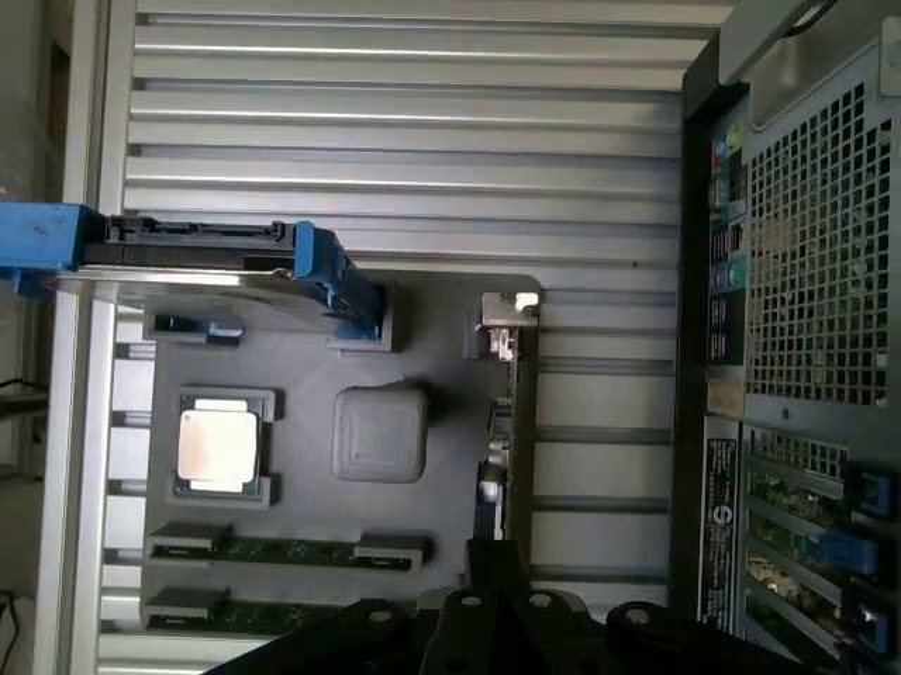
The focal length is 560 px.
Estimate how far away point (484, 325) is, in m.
0.20
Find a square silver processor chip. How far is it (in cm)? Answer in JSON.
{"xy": [217, 439], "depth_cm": 29.9}
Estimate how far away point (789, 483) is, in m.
0.26
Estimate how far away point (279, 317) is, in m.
0.25
